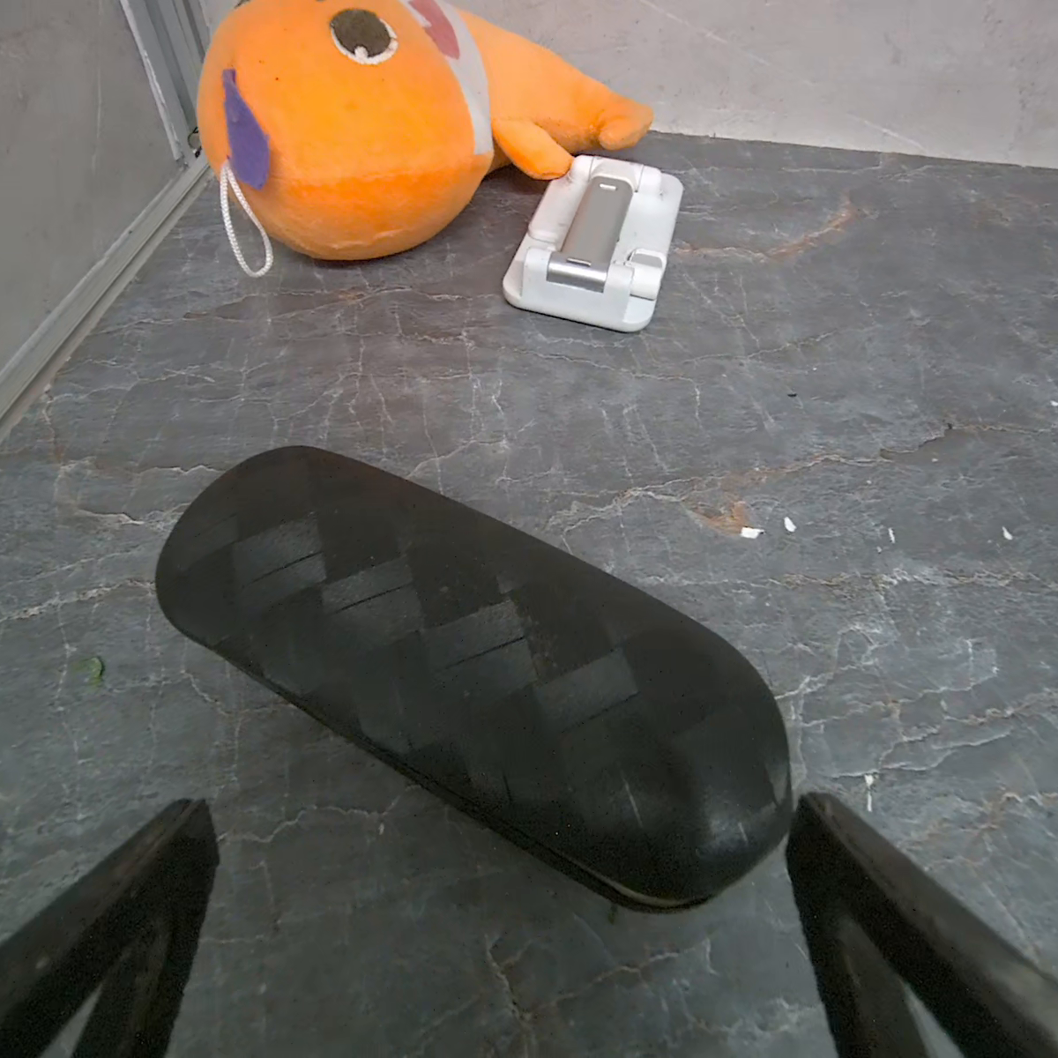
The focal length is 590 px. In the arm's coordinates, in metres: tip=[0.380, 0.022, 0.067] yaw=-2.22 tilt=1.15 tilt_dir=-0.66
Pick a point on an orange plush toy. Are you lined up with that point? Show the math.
Orange plush toy: at (351, 138)
Spot straight below the gripper: (499, 894)
Error right in the picture ≈ -0.051 m
Error up in the picture ≈ 0.200 m
Picture right, in the arm's axes = (cos(yaw), sin(yaw)) = (cos(-2.22), sin(-2.22)) = (-0.605, -0.797)
Picture up, in the arm's axes = (-sin(yaw), cos(yaw)) = (0.797, -0.605)
Move = error right * picture right + error up * picture up = -0.051 * (-0.605, -0.797) + 0.200 * (0.797, -0.605) = (0.190, -0.080) m
New position = tip + move = (0.380, 0.022) + (0.190, -0.080) = (0.570, -0.058) m
Distance to move = sqrt(0.190^2 + (-0.080)^2) = 0.206 m
Lined up (within 0.02 m)? 0.206 >= 0.02, so no
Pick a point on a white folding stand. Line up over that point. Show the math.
White folding stand: at (592, 243)
Spot straight below the gripper: (499, 894)
Error right in the picture ≈ 0.039 m
Error up in the picture ≈ 0.209 m
Picture right, in the arm's axes = (cos(yaw), sin(yaw)) = (cos(-2.22), sin(-2.22)) = (-0.605, -0.797)
Picture up, in the arm's axes = (-sin(yaw), cos(yaw)) = (0.797, -0.605)
Move = error right * picture right + error up * picture up = 0.039 * (-0.605, -0.797) + 0.209 * (0.797, -0.605) = (0.143, -0.158) m
New position = tip + move = (0.380, 0.022) + (0.143, -0.158) = (0.523, -0.136) m
Distance to move = sqrt(0.143^2 + (-0.158)^2) = 0.213 m
Lined up already (within 0.02 m)? 0.213 >= 0.02, so no
